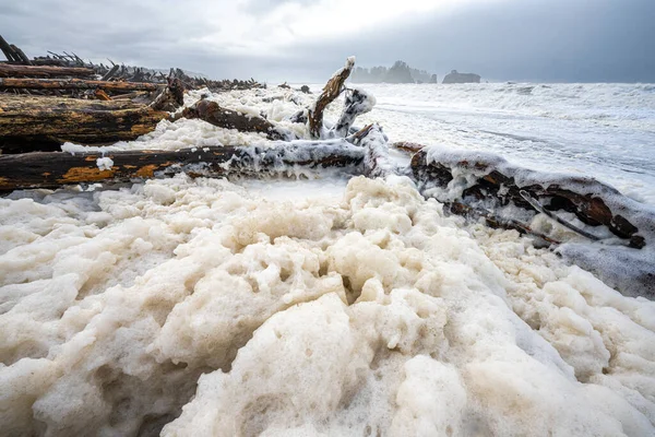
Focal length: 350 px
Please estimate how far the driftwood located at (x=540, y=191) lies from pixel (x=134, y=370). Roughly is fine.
About 3.4 m.
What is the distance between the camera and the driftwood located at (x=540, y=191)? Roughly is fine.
About 3.1 m.
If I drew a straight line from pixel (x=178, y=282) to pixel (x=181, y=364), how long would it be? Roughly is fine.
About 0.5 m.
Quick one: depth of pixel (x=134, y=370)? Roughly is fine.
About 1.8 m.
